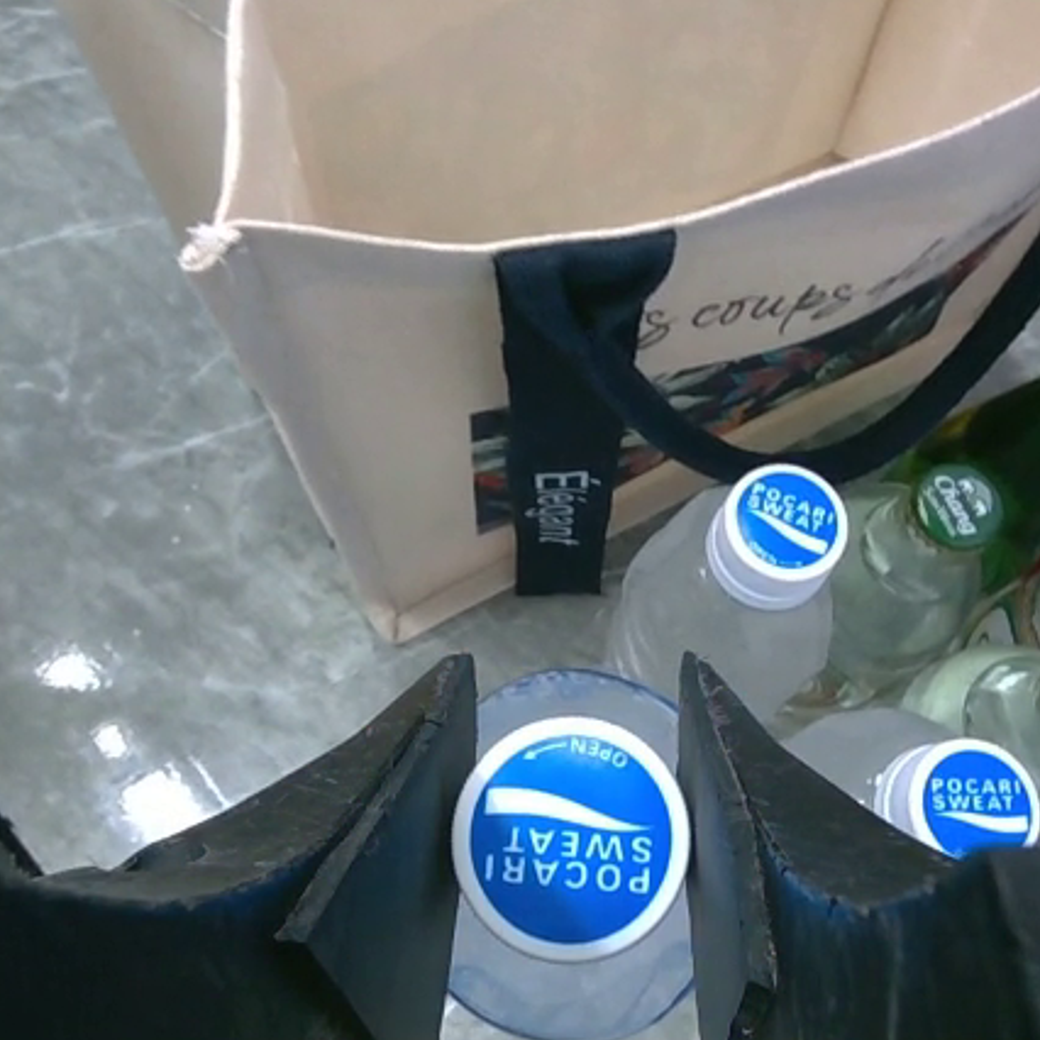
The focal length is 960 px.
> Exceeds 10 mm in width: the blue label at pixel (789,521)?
Yes.
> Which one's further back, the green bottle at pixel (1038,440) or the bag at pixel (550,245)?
The green bottle.
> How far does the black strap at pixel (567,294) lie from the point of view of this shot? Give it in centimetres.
19.8 cm.
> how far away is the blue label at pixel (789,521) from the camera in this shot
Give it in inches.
8.8 in.
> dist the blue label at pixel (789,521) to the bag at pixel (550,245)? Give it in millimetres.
83 mm.
